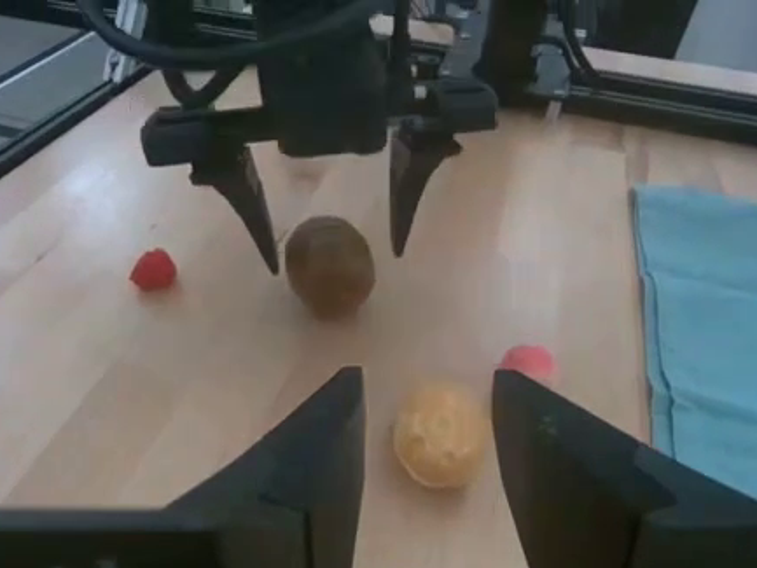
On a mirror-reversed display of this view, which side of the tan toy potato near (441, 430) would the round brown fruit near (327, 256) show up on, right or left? right
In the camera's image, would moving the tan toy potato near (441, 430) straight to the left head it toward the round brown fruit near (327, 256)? yes
